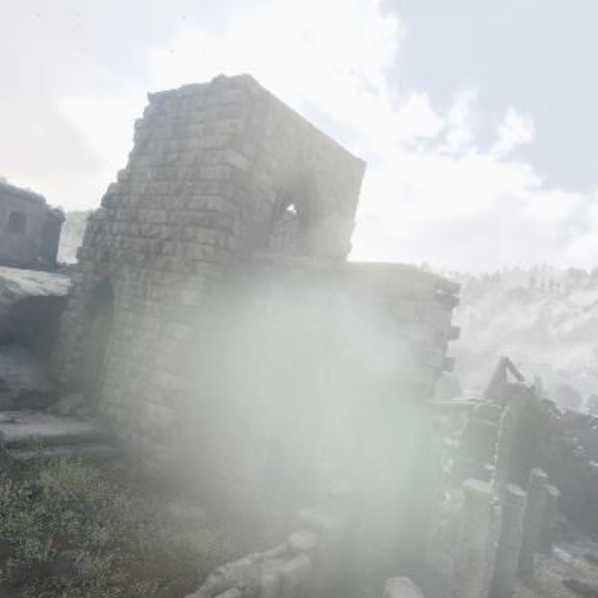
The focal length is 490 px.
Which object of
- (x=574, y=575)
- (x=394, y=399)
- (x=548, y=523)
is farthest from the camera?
(x=548, y=523)

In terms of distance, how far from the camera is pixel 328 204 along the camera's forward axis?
635 inches

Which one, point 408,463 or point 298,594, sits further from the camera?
point 408,463

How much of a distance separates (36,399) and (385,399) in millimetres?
10675

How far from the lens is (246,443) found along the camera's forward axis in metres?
12.3

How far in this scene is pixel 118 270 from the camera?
1496 cm

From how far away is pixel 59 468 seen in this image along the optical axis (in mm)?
12046

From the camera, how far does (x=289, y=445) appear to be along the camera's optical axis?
609 inches

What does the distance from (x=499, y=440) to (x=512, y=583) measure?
500 inches

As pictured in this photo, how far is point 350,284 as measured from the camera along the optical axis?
1112cm

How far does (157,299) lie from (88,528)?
5785 millimetres

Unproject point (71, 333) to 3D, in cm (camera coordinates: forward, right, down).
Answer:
(1580, -667, 100)

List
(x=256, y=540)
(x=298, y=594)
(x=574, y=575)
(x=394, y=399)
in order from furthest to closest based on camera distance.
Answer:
1. (x=574, y=575)
2. (x=256, y=540)
3. (x=394, y=399)
4. (x=298, y=594)

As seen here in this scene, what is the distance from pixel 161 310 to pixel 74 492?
457 cm

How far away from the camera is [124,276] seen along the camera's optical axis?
1471 cm

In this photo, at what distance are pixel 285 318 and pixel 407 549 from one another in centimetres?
671

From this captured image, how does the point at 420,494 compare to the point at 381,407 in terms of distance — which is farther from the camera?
the point at 420,494

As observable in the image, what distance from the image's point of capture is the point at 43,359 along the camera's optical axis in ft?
56.3

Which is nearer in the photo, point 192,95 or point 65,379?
point 192,95

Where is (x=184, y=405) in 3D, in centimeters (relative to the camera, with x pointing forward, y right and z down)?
(1278, -274, 262)

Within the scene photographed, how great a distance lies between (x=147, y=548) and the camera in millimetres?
9356

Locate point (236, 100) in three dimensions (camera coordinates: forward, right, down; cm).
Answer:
(1293, -155, -518)

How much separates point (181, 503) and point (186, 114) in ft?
33.5
